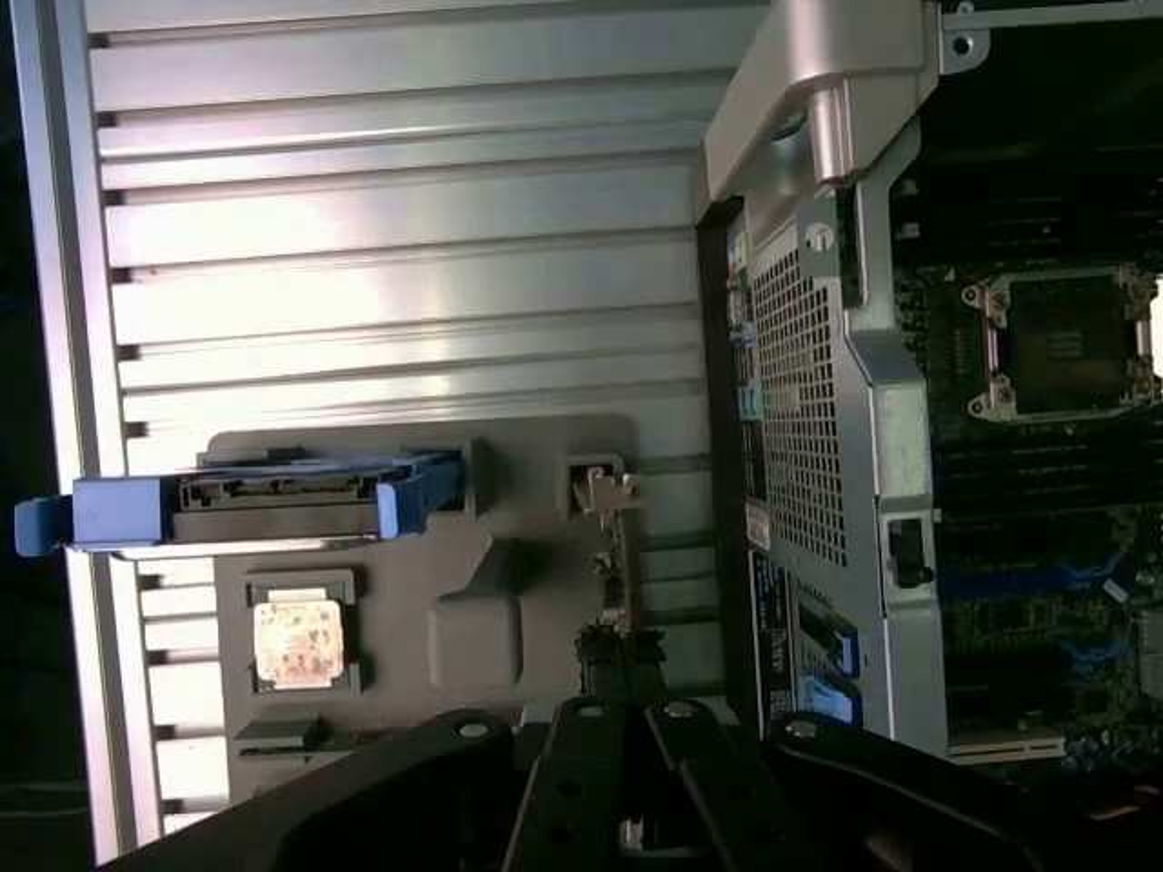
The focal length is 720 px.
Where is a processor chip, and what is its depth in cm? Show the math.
Pixel: (297, 634)
Edge pixels: (254, 647), (343, 643)
Size in the image = sqrt((343 - 254)^2 + (647 - 643)^2) = 89 px
Real size: about 4.4 cm
Depth = focal length * real size / size in the image = 720 * 4.4 / 89 = 35.6 cm
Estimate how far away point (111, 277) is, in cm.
37.1
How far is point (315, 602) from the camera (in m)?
0.350
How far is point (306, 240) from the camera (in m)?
0.368
